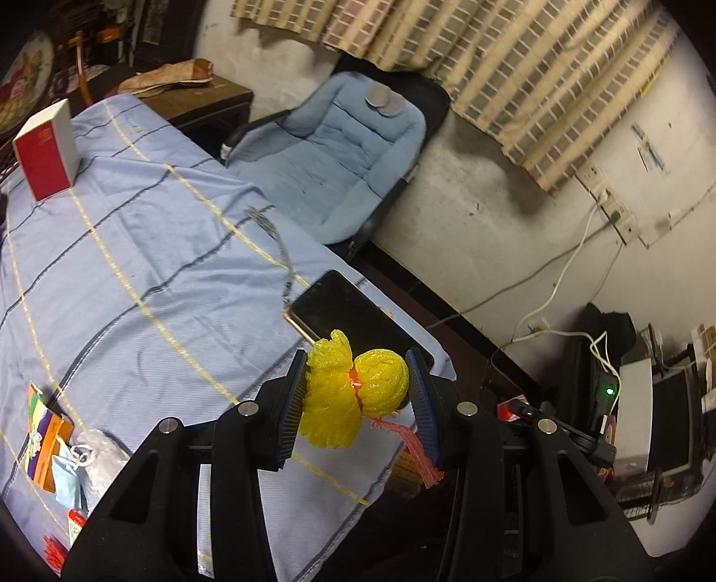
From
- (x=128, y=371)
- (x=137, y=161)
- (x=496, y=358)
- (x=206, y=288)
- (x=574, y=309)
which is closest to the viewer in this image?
(x=128, y=371)

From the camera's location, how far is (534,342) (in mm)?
1171

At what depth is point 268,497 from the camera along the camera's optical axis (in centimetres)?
19.6

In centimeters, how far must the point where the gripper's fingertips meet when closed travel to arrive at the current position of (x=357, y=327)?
17.2

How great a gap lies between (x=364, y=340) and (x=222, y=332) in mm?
154

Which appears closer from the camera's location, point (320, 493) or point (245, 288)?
point (320, 493)

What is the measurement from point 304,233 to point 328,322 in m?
0.133

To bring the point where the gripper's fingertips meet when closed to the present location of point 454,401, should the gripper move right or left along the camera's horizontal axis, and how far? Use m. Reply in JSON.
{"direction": "right", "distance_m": 0.031}

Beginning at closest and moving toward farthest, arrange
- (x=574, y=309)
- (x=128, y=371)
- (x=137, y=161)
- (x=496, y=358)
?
(x=128, y=371) → (x=137, y=161) → (x=574, y=309) → (x=496, y=358)

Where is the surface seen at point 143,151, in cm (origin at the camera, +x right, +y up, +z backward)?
(-37.0, 23.2, -32.1)

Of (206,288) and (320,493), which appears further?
(206,288)

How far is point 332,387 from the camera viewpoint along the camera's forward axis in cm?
10.5

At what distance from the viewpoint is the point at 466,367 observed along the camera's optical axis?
1335mm

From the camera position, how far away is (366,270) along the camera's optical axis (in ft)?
4.568

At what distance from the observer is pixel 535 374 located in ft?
4.249

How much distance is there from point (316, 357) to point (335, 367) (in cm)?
1.1

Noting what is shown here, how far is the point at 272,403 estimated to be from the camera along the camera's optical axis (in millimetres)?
81

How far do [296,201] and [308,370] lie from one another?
756 millimetres

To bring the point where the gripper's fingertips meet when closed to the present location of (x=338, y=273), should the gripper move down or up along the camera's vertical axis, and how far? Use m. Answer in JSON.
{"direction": "up", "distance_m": 0.051}

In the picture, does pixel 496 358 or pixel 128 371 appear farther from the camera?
pixel 496 358

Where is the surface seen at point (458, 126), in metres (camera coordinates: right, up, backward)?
(0.332, 0.537, -0.773)

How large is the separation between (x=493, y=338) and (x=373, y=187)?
3.240 feet

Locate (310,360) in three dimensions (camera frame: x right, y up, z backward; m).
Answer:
(-0.021, -0.032, -0.115)

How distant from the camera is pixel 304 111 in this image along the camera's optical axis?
2.654 feet

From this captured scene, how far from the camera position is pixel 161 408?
20.0 cm

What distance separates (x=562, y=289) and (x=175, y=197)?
1.256 m

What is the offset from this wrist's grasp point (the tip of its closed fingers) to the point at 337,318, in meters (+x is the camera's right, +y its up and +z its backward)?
(-0.024, 0.001, -0.170)
